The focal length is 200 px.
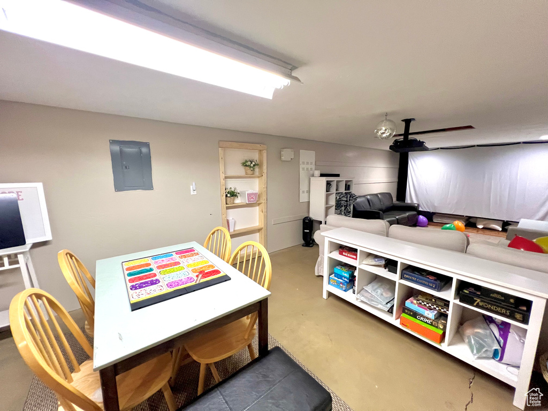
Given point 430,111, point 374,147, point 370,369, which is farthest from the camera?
point 374,147

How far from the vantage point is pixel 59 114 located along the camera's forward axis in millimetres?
1962

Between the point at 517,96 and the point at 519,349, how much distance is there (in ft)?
6.83

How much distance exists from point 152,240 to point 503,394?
11.2ft

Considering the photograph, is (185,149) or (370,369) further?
(185,149)

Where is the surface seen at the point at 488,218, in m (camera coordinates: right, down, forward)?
(5.83, 0.36, 5.48)

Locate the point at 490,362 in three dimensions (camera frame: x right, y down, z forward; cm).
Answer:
(151, 109, 141)

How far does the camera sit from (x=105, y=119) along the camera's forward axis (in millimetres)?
2170

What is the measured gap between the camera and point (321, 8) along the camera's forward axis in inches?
33.5

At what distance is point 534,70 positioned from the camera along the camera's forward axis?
1.37 meters

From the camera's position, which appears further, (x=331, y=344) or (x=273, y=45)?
(x=331, y=344)

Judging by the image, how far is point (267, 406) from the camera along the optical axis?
886 millimetres

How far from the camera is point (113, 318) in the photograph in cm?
104

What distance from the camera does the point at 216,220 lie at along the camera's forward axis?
306 centimetres

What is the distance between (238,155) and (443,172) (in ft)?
20.6

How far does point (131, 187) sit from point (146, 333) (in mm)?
1976

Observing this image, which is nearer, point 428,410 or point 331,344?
point 428,410

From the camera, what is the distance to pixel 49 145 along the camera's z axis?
1.95 m

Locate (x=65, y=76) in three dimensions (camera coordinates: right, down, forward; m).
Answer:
(-1.39, -0.86, 1.35)

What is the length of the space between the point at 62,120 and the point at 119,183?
728 mm

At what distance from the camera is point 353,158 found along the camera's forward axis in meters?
5.28

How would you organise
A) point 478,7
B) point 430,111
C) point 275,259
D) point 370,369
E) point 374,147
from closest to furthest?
1. point 478,7
2. point 370,369
3. point 430,111
4. point 275,259
5. point 374,147

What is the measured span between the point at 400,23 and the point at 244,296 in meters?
1.62
